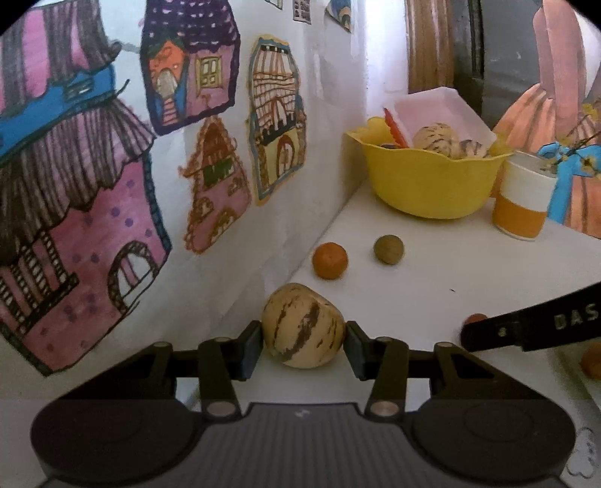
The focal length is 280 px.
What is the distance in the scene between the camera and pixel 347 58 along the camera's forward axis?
0.906 feet

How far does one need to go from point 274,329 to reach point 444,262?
192 millimetres

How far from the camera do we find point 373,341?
0.107 m

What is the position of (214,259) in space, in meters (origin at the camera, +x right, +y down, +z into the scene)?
(-0.040, 0.000, 0.122)

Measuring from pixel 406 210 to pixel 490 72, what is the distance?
490 millimetres

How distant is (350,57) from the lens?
0.285 metres

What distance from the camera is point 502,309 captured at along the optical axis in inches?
7.40

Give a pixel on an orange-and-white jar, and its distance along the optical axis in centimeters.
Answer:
[524,199], 25.0 centimeters

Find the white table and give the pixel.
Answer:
(432,285)

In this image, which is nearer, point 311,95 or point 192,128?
point 192,128

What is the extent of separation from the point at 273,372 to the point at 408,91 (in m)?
0.439

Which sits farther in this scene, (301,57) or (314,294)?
(301,57)

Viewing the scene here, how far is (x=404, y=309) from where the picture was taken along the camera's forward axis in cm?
19.9

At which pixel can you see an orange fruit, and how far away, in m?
(329, 260), 0.220 m

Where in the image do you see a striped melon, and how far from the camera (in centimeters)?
(302, 325), 13.0 centimeters

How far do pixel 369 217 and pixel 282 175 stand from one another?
0.579ft

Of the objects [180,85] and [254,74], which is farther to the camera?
[254,74]

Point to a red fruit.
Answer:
(474,319)

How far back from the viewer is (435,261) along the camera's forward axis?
0.248 m

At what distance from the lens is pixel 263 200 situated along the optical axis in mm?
156

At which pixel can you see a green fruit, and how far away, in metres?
[389,250], 0.237 metres

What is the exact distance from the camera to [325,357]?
0.135 meters

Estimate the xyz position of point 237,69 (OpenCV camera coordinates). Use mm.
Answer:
(-30, -89, 105)
